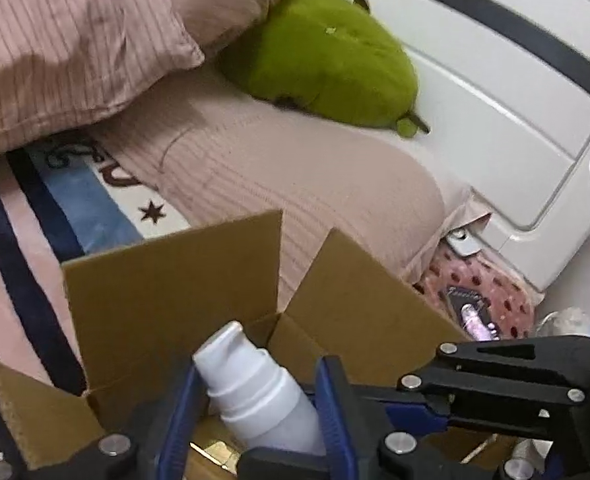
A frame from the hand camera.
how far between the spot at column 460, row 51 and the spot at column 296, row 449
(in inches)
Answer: 27.6 inches.
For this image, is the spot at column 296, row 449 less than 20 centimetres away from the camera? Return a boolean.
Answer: True
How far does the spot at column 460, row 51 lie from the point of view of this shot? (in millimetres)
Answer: 614 millimetres.
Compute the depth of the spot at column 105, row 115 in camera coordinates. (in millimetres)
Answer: 444 millimetres.
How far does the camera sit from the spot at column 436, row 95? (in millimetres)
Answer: 658 millimetres.
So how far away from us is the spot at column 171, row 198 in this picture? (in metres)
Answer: 0.474 metres.
